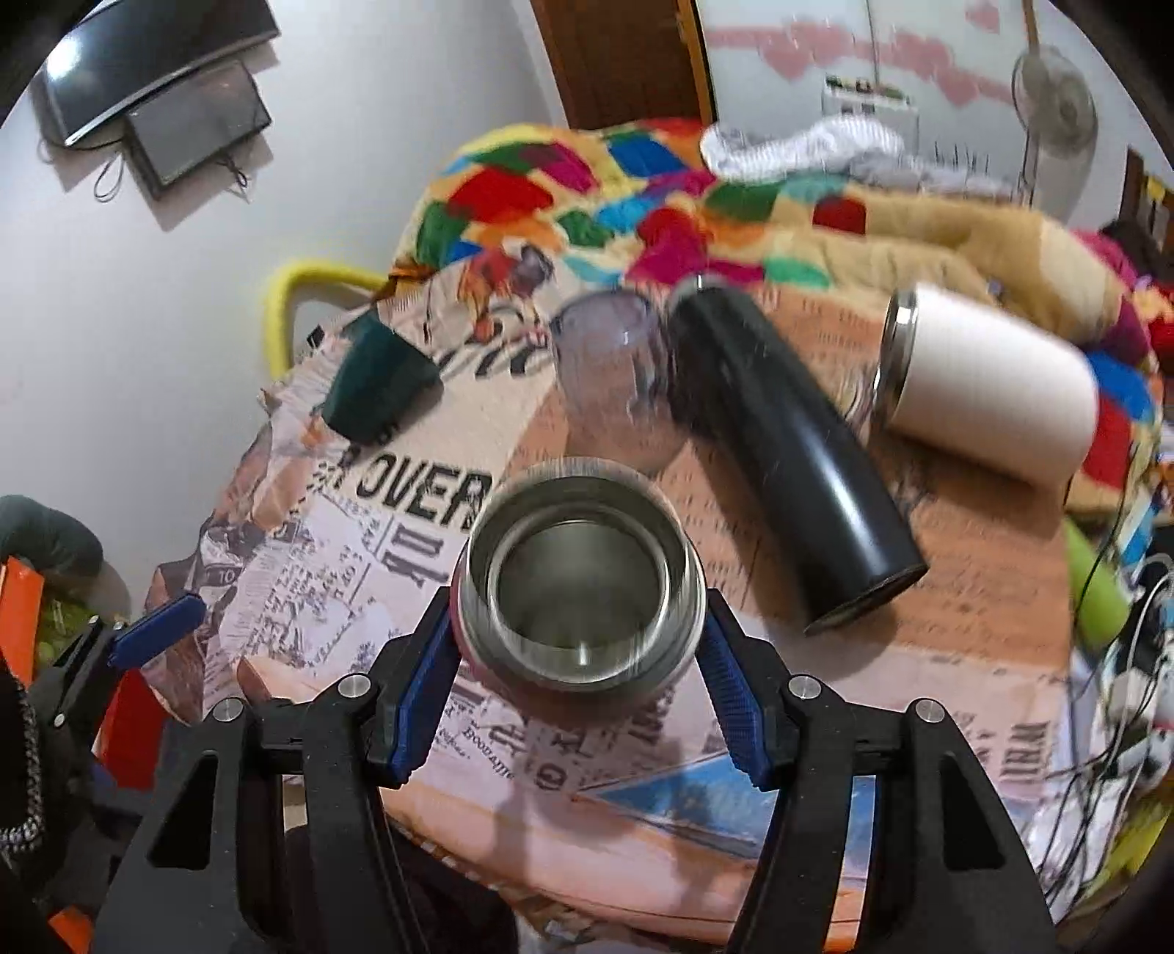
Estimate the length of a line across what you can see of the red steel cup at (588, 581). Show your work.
True span ≈ 5.5 cm
Opposite edges: (461, 554), (707, 607)
Span in pixels = √((707 - 461)² + (607 - 554)²) = 252 px
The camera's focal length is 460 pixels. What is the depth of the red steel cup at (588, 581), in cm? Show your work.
Depth = focal length · true span / span in pixels = 460 · 5.5 / 252 = 10.0 cm
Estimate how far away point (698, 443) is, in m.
0.258
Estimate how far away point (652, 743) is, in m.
0.179
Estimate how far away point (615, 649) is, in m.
0.088
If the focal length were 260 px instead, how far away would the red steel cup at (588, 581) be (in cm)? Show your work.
Depth = focal length · true span / span in pixels = 260 · 5.5 / 252 = 5.7 cm
